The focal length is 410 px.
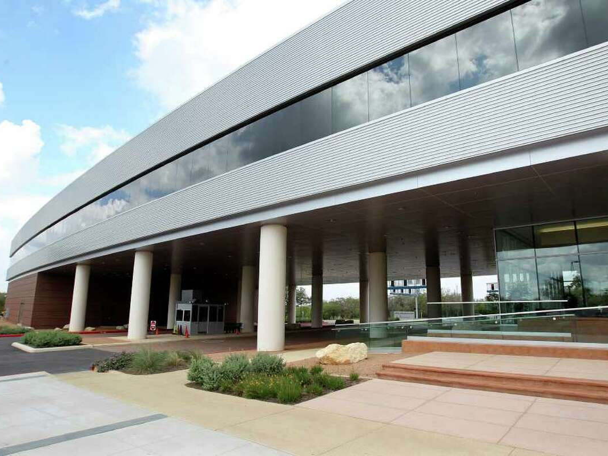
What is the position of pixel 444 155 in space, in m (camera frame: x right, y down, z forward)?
(4.26, -2.20, 12.35)

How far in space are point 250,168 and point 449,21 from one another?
9881 mm

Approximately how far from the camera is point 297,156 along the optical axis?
16.7m

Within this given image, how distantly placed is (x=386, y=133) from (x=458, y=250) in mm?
16608

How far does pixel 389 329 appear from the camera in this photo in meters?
15.6

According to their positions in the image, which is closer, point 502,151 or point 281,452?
point 281,452

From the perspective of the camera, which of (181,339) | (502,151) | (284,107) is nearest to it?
(502,151)

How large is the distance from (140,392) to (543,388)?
882cm

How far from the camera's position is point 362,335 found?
16286 mm

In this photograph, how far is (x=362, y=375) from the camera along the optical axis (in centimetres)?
1112

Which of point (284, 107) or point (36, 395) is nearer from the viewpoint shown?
point (36, 395)

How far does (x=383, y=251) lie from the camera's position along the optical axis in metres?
27.4

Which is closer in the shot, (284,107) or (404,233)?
(284,107)

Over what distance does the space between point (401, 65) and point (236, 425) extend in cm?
1224

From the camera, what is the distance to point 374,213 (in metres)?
17.4

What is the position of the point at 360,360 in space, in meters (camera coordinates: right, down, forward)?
(1.89, 4.42, 13.60)

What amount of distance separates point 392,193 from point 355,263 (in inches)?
877

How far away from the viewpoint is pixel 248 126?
768 inches

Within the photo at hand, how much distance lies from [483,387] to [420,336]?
6403 mm

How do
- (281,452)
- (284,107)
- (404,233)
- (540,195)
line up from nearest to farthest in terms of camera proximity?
(281,452)
(540,195)
(284,107)
(404,233)

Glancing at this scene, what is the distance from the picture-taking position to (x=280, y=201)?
17044 mm

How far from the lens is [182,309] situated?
33.9m

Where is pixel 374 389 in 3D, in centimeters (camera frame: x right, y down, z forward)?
(162, 368, 932)
